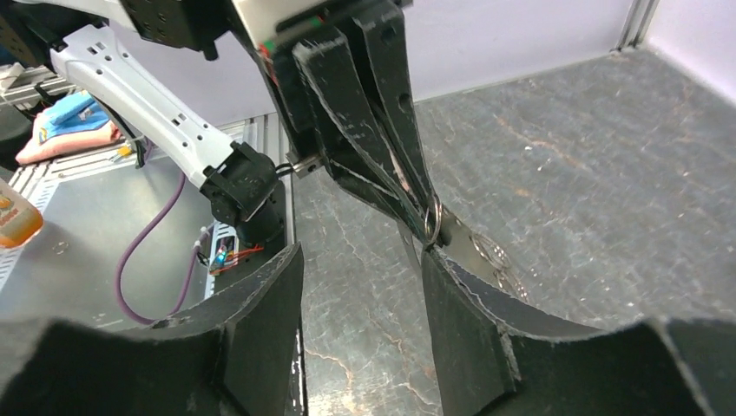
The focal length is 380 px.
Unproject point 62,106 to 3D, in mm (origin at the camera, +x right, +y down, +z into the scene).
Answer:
(-680, -231, 833)

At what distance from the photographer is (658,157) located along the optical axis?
0.536 meters

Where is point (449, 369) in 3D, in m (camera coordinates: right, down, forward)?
(0.022, 0.043, 0.100)

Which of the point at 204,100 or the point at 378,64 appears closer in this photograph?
the point at 378,64

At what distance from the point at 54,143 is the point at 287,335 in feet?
3.094

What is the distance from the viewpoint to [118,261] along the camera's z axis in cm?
57.3

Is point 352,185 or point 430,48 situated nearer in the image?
point 352,185

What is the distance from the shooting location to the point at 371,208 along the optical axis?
1.844 ft

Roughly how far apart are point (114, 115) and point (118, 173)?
0.370 ft

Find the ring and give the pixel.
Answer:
(434,224)

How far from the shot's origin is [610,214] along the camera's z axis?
0.489m

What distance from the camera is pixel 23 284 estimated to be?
57.3cm

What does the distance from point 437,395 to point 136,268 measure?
1.526 ft

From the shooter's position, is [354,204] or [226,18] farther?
[354,204]

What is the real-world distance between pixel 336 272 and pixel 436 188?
19.7cm

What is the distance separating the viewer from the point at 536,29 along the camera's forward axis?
72.8 cm

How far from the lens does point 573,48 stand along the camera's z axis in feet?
2.529

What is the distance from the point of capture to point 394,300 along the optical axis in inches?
18.15
